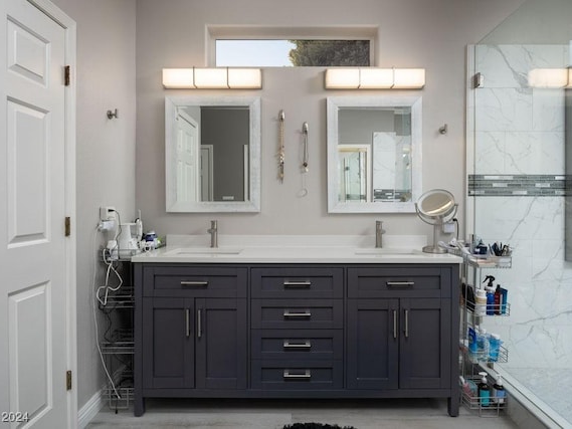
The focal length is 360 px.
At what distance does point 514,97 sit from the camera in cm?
230

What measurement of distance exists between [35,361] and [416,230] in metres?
2.31

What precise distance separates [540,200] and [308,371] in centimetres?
176

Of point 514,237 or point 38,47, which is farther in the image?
point 514,237

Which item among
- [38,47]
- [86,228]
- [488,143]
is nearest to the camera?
[38,47]

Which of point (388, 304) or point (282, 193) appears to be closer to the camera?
point (388, 304)

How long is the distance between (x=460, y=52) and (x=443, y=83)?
0.82ft

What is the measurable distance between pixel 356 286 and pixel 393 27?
184 cm

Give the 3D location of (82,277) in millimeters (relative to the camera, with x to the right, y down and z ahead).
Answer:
(-1083, 338, 1949)

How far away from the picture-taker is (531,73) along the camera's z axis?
7.23 ft

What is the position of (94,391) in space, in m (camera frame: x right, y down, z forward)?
(-1.09, 1.01, 2.09)

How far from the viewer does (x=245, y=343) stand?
202 cm

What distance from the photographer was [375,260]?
78.9 inches

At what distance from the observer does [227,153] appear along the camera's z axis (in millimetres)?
2552

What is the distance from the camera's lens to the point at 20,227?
4.97ft

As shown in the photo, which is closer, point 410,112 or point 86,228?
point 86,228

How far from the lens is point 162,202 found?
8.53 feet

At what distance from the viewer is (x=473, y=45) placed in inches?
98.9

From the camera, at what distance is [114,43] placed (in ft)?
7.46

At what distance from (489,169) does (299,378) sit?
1.85 meters

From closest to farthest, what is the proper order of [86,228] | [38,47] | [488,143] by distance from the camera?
[38,47]
[86,228]
[488,143]

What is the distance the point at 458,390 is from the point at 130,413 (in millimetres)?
1889

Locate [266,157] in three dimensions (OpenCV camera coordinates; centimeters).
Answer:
(-13, -41, 256)
